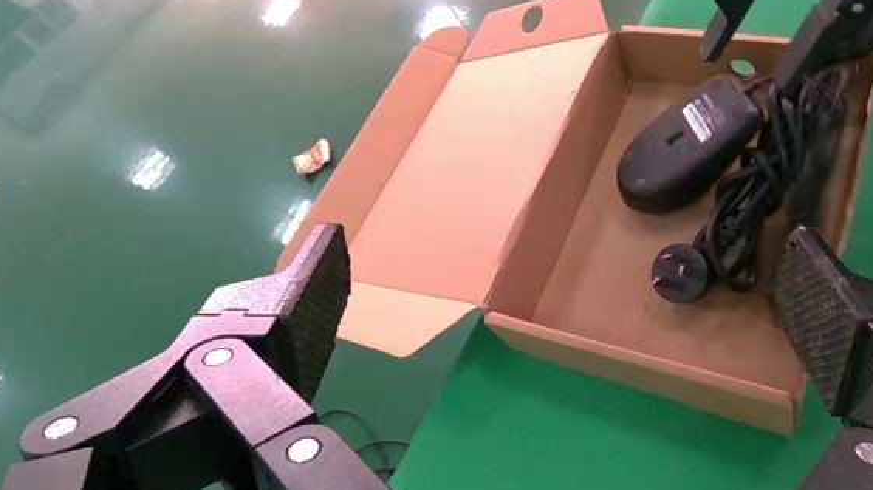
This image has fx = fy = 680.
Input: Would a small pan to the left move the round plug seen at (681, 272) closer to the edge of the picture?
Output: yes
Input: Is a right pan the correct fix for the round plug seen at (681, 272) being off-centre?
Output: yes
